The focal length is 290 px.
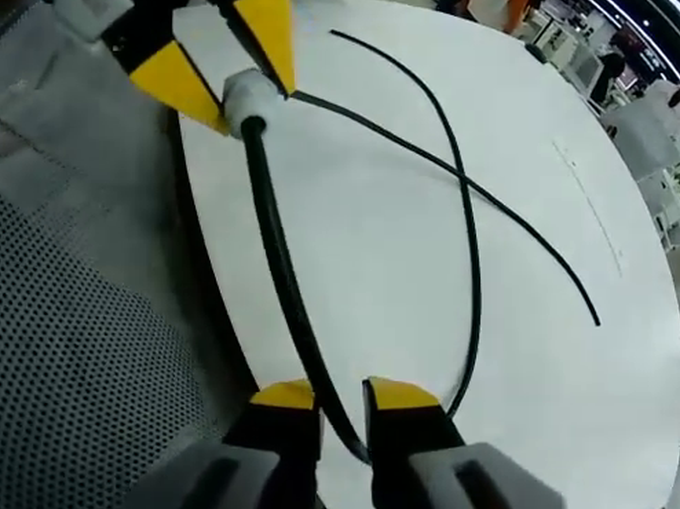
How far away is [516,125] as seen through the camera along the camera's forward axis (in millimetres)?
375

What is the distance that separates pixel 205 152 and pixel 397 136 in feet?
0.606

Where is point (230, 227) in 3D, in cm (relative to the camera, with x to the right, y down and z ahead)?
(-8.2, -2.0, 20.5)

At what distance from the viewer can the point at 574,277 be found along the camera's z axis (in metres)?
0.286

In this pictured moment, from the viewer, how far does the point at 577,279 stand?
286 mm

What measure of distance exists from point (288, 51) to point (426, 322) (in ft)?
0.660

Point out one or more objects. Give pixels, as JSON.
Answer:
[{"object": "black cable", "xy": [278, 264]}]

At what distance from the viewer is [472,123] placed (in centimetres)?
33.4

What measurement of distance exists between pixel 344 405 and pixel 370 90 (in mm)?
324

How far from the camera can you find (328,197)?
0.771ft

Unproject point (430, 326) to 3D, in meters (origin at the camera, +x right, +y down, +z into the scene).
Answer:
(0.070, 0.057, 0.215)

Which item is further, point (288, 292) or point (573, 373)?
point (573, 373)

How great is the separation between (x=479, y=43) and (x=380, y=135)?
1.760ft

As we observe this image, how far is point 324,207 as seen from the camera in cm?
23.1

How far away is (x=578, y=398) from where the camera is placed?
0.740 feet

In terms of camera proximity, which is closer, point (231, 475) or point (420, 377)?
point (231, 475)

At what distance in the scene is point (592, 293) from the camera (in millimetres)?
289

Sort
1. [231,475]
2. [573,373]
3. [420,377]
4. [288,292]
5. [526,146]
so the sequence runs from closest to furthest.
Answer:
[231,475]
[288,292]
[420,377]
[573,373]
[526,146]
